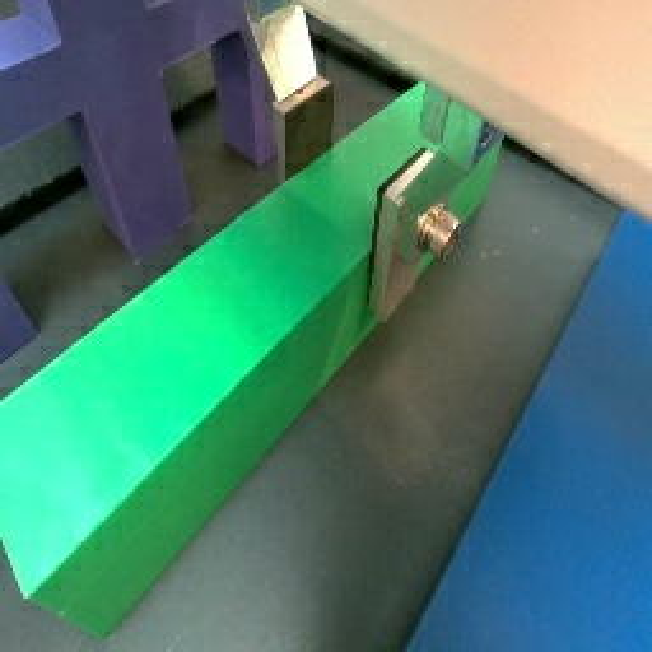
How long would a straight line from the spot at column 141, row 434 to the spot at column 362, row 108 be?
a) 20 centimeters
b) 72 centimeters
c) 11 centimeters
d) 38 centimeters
a) 20 centimeters
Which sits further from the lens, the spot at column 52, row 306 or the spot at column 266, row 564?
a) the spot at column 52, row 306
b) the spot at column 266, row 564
a) the spot at column 52, row 306
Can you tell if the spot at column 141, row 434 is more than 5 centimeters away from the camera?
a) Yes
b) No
a) Yes
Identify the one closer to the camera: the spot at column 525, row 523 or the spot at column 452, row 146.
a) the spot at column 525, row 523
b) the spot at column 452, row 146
a) the spot at column 525, row 523
